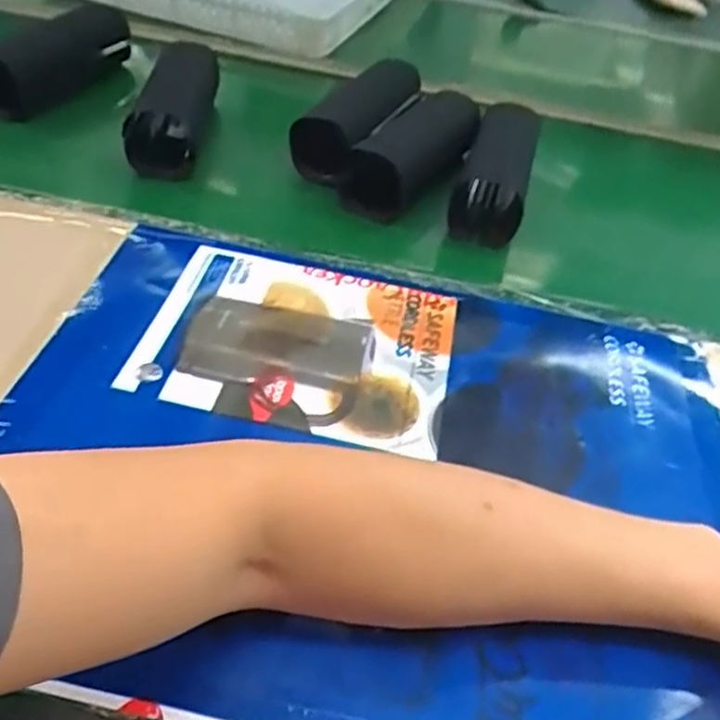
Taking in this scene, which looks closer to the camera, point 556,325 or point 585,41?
point 556,325

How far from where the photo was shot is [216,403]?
1.531ft

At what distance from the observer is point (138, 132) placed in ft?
2.451

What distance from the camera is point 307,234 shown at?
0.722m

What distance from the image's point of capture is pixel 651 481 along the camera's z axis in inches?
18.14

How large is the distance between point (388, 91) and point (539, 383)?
44.3 cm

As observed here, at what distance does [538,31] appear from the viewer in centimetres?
141.1

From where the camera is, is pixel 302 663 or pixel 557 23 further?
pixel 557 23

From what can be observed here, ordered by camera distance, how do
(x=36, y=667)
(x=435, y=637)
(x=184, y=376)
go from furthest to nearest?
(x=184, y=376) → (x=435, y=637) → (x=36, y=667)

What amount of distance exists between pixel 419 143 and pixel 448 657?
560mm

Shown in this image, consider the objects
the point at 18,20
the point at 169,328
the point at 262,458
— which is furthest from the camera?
the point at 18,20

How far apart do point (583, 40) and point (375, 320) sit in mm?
1271

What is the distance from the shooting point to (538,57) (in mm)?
1466

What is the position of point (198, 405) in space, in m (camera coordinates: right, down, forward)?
(-0.108, 0.031, 0.463)

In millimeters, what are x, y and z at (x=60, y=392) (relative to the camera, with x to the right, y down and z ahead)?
(-197, 21, 459)

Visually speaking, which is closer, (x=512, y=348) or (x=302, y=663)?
(x=302, y=663)

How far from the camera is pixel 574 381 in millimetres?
518

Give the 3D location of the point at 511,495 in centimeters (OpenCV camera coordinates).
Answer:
(7.8, 7.0, 36.0)

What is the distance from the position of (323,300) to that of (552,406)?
19.2 centimetres

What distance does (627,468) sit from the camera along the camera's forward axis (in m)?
0.469

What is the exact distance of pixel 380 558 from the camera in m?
0.326

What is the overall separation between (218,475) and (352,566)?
7.5 cm

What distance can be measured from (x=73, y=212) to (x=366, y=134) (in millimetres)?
312
